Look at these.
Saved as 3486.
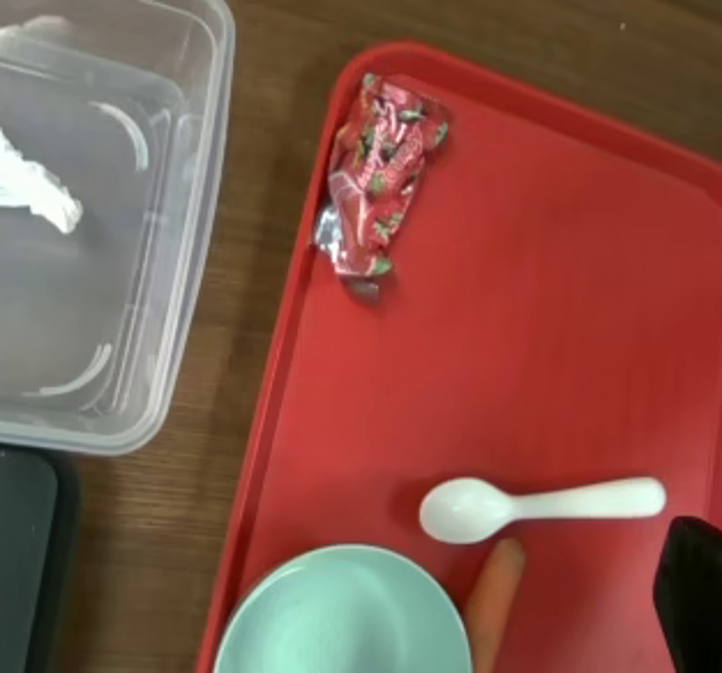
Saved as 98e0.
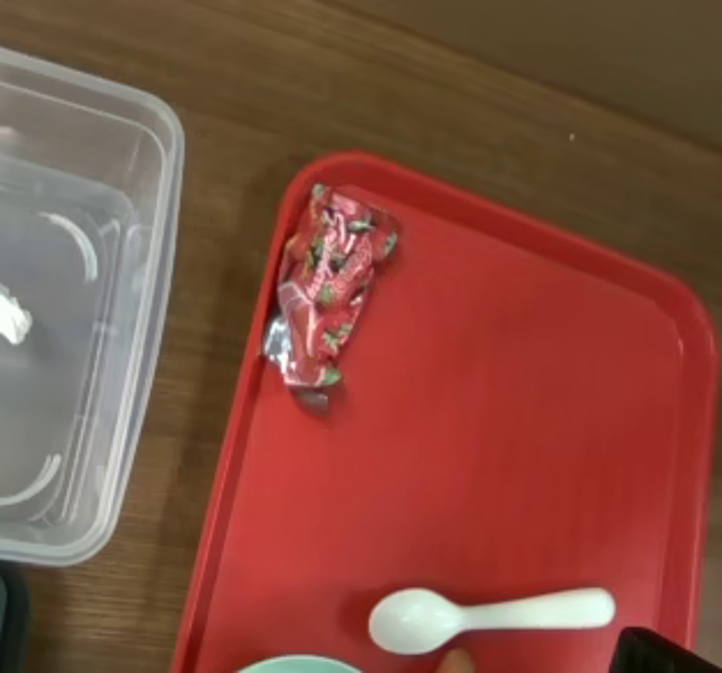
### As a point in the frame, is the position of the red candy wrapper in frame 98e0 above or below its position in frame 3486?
Below

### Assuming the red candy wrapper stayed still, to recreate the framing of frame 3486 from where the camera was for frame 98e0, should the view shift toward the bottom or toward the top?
Toward the bottom

